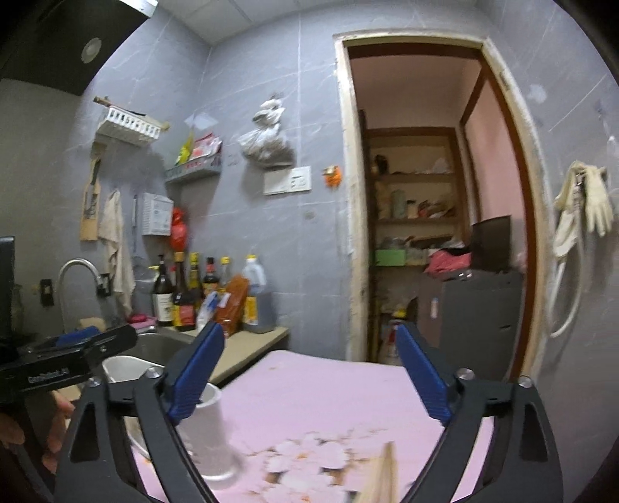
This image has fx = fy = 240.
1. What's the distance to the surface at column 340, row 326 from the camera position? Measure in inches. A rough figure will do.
roughly 30 inches
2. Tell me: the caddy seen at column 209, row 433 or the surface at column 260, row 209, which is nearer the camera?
the caddy seen at column 209, row 433
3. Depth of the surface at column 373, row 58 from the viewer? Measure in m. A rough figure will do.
roughly 1.27 meters
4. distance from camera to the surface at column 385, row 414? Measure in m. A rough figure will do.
roughly 0.31 meters
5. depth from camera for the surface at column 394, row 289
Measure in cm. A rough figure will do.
roughly 192 centimeters
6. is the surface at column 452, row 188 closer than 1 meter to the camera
nope
